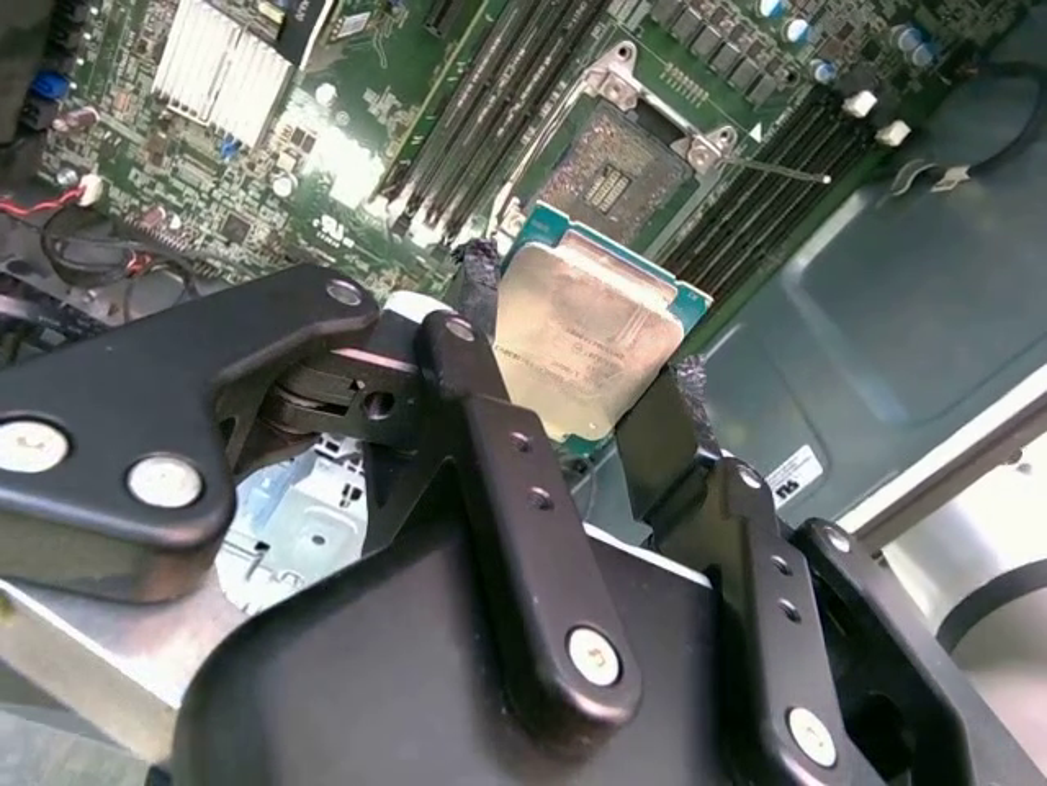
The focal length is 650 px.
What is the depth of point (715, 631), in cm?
8.4
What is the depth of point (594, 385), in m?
0.15
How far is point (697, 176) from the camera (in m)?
0.28
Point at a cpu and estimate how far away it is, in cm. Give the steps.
Location: (588, 336)
Edges: (497, 289), (652, 379)
Span in pixels = sqrt((652 - 497)**2 + (379 - 289)**2) = 179 px
True span ~ 4.1 cm
Distance from the camera = focal length * true span / span in pixels = 650 * 4.1 / 179 = 14.9 cm
